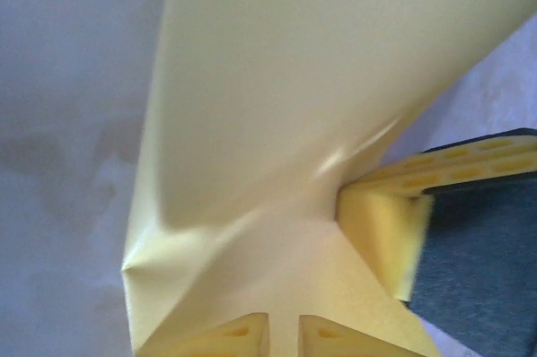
**Does the paper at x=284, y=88 lie closer than 10 centimeters to the tips of the claw? Answer yes or no.**
yes

